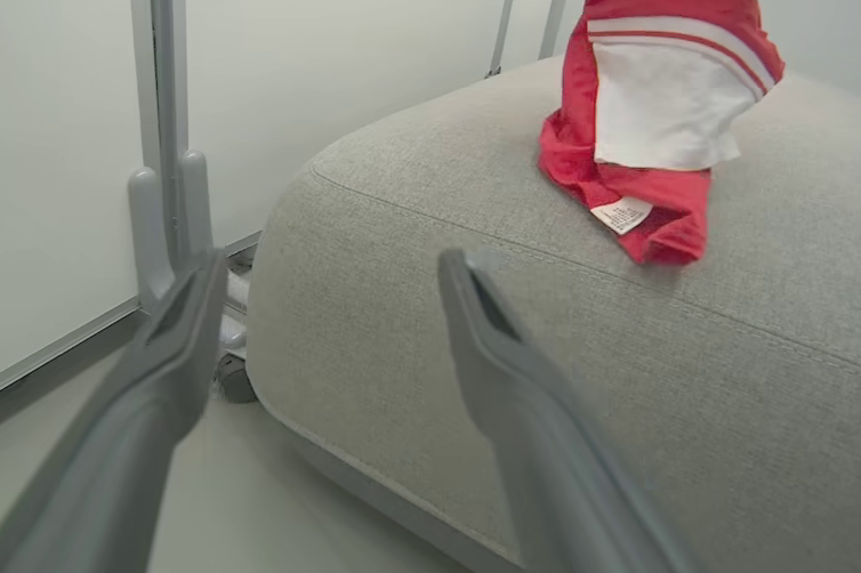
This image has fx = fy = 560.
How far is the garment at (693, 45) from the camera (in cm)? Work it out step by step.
Physical size ~ 12.7 cm
Endpoints: (584, 8), (780, 76)
Size in pixels = sqrt((780 - 584)**2 + (76 - 8)**2) = 207 px
Distance = focal length * physical size / size in pixels = 560 * 12.7 / 207 = 34.4 cm
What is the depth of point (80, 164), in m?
0.563
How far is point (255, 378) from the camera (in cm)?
50.1
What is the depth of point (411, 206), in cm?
38.3
